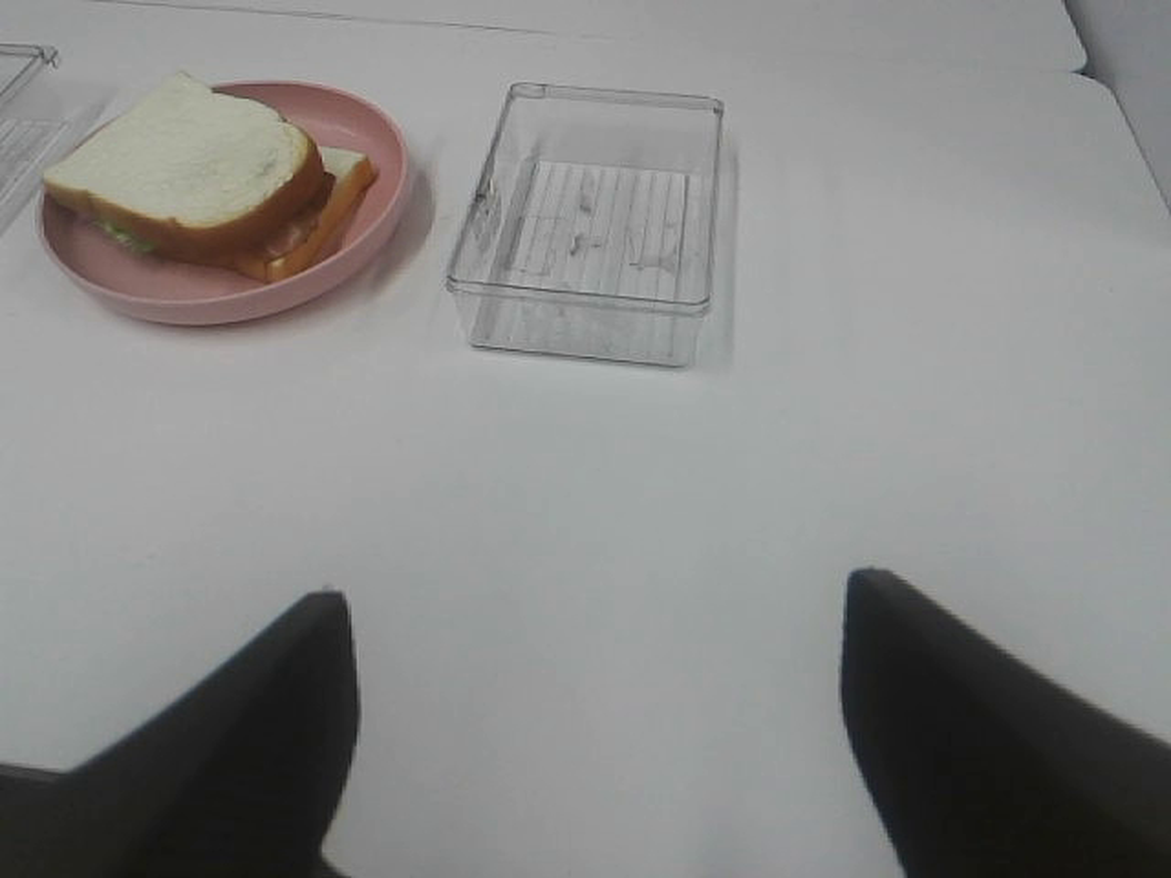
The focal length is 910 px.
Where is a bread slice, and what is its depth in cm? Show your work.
Pixel: (196, 172)
Edge pixels: (121, 230), (275, 112)
Size in pixels = sqrt((275 - 121)^2 + (230 - 112)^2) = 194 px
Physical size ≈ 10.5 cm
Depth = focal length * physical size / size in pixels = 910 * 10.5 / 194 = 49.3 cm
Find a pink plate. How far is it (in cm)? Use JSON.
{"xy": [149, 288], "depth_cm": 49.9}
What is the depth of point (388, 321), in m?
0.49
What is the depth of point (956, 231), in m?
0.54
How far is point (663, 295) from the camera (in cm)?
50.7
